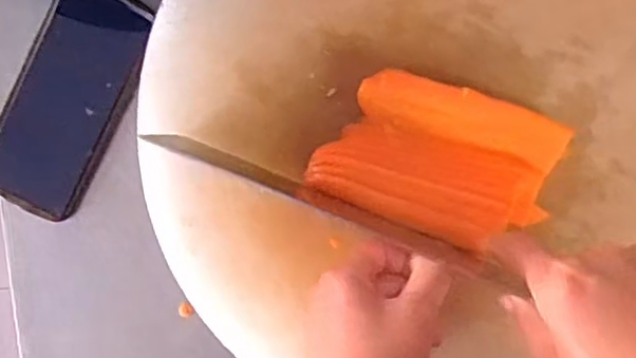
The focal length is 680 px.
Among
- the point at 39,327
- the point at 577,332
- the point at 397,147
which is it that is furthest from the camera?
the point at 39,327

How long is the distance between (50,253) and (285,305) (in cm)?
17.9

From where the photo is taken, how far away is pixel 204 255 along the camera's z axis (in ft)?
1.516

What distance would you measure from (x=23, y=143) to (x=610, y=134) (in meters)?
0.386

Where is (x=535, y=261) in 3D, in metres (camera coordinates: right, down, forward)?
(0.101, 0.040, 0.349)

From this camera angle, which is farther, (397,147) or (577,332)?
(397,147)

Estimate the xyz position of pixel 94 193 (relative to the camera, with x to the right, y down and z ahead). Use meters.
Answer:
(-0.162, 0.010, 0.478)

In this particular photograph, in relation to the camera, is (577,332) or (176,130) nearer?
(577,332)

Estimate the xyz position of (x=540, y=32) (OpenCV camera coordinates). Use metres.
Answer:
(0.135, -0.090, 0.464)

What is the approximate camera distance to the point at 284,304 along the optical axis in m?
0.462

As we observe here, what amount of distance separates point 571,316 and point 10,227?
14.50 inches

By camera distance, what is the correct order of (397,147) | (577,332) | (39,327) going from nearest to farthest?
(577,332) < (397,147) < (39,327)

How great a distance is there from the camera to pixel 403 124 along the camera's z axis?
17.42 inches

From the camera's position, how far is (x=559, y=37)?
18.32 inches

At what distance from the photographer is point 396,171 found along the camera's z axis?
0.443 metres

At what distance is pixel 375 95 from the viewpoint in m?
0.443

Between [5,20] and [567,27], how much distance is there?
1.247ft

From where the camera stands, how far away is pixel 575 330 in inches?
12.79

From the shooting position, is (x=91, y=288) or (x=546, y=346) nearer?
(x=546, y=346)

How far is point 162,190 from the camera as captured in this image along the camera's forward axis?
456mm

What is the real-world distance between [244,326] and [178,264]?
0.063 metres

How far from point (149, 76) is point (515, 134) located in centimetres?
23.3

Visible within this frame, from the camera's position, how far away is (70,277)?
488 mm
